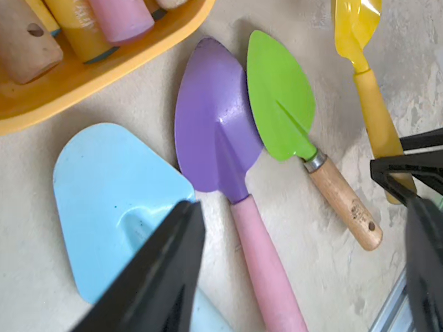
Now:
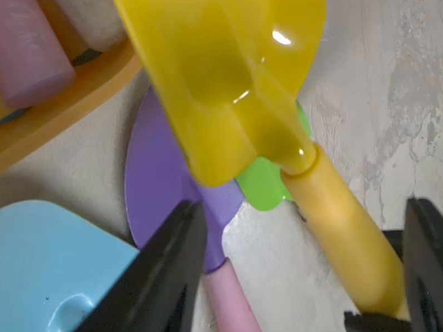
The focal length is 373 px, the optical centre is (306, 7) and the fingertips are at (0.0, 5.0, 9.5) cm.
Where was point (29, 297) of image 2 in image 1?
[106, 200]
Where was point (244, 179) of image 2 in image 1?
[265, 130]
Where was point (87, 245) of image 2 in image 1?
[146, 167]
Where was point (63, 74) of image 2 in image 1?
[147, 21]
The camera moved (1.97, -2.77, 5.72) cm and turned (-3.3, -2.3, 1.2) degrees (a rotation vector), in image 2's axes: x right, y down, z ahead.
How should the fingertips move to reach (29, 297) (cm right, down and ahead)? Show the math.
Match in image 1: (106, 200)
Lens distortion: small
Without the rotation = (106, 200) rotated by (3.3, 2.3, -1.2) degrees = (134, 174)
Shift in y = 174 - 297 = -123 px
Pixels from centre = 174 - 7 = 167 px
Depth = (focal length × move down - pixels from centre × move ahead) / shift = (373 × (-2.77) - 167 × 5.72) / (-123) = (-1033.21 - 955.24) / (-123) = -1988.45 / (-123) = 16.2 cm
Right of the camera ≈ -12.1 cm
Down from the camera ≈ 11.9 cm
From the fingertips = (right, down, depth) - fingertips = (-12.1, 11.9, 16.2) - (0.0, 5.0, 9.5) = (-12.1, 6.9, 6.7) cm
Between the fingers? no
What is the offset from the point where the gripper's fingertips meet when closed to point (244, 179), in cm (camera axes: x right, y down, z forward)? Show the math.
Match in image 1: (265, 130)
Lens distortion: small
Without the rotation = (265, 130) rotated by (3.3, 2.3, -1.2) degrees = (283, 107)
Shift in y = 107 - 179 = -72 px
Pixels from centre = 107 - 7 = 100 px
Depth = (focal length × move down - pixels from centre × move ahead) / shift = (373 × (-2.77) - 100 × 5.72) / (-72) = (-1033.21 - 572) / (-72) = -1605.21 / (-72) = 22.3 cm
Right of the camera ≈ -3.7 cm
Down from the camera ≈ 9.6 cm
From the fingertips = (right, down, depth) - fingertips = (-3.7, 9.6, 22.3) - (0.0, 5.0, 9.5) = (-3.7, 4.6, 12.8) cm
Between the fingers? no
